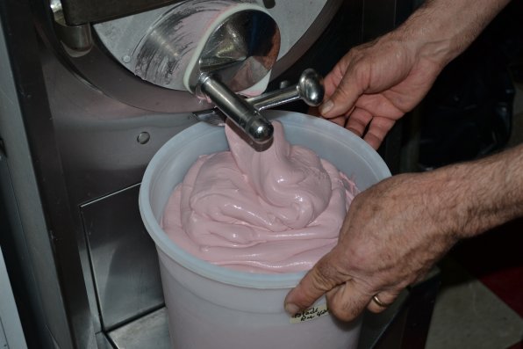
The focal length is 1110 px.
> I'd like the distance from the camera to the bucket rim at <221, 270>. No need to be exact.
44 in
> What's the camera's distance to the chrome dispenser spout at <238, 67>? No need to be exact.
47 in
> Tell me the distance from the viewpoint to the metal handle knob at <293, 93>. No need to be exact.
46 in
> how far is the bucket rim at <221, 270> from the metal handle knob at <293, 93> in real life
No need to be exact.
8 in
> In terms of distance to the camera, which is greater: the spot at <16, 251> or the spot at <470, 205>?
the spot at <16, 251>
> Are the camera and the spot at <480, 4> separated by more than 30 in?
yes
